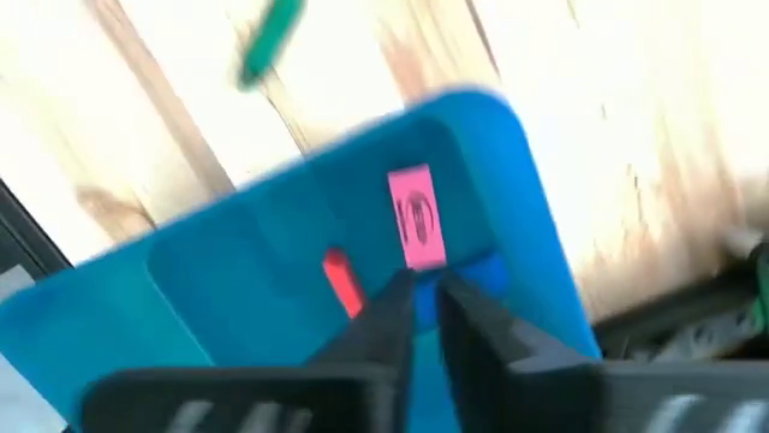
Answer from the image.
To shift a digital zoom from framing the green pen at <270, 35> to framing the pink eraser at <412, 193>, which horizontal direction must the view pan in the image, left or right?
Right.
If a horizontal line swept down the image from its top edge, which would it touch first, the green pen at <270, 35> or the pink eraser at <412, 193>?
The green pen.
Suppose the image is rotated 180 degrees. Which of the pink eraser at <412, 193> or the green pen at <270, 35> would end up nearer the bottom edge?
The green pen.
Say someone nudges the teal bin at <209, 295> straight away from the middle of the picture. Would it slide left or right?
Left.
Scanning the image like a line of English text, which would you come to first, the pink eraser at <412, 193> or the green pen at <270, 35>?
The green pen.
